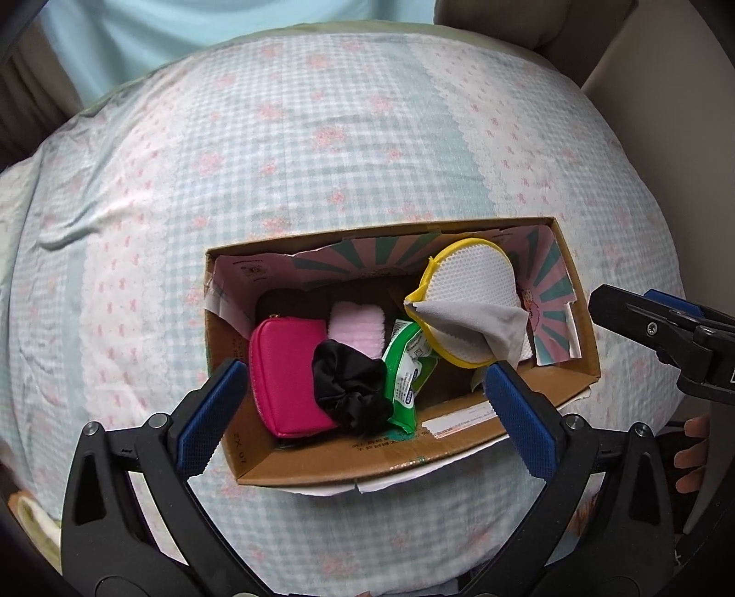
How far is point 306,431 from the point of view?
0.200 metres

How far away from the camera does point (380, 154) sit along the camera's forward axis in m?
0.348

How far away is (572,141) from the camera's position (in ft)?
1.354

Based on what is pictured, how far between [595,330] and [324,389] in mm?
374

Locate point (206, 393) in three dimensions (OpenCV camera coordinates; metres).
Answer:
(-0.060, 0.042, 0.086)

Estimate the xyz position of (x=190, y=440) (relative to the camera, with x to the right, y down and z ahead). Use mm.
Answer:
(-56, 51, 66)

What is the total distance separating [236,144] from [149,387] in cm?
33.8

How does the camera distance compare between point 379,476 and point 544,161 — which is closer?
point 379,476

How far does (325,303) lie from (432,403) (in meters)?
0.147

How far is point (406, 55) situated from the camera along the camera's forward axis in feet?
1.394

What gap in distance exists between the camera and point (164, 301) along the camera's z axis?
10.58 inches

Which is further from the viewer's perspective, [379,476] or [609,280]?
[609,280]

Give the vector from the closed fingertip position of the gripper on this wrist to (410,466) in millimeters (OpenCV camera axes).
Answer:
(29, 90, 27)

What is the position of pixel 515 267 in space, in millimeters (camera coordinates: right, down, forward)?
(176, -16, 306)

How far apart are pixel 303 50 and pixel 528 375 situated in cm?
64.3

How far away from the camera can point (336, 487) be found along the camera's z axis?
15.7cm

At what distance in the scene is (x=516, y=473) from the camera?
0.242 meters

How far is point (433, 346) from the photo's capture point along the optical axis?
0.216 meters

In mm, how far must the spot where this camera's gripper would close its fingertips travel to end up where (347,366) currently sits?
82

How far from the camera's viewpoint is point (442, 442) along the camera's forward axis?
0.176 metres

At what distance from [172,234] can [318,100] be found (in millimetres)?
289

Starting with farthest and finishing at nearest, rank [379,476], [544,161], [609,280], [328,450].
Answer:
[544,161] > [609,280] > [328,450] > [379,476]

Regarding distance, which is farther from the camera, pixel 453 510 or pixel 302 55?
pixel 302 55

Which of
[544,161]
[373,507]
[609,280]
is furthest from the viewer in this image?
[544,161]

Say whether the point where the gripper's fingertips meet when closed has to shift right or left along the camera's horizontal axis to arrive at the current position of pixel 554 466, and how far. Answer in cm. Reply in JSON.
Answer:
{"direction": "right", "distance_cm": 5.5}

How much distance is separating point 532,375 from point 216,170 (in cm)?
45.7

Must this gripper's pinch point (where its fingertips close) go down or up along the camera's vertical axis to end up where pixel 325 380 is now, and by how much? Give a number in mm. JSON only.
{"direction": "down", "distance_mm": 41}
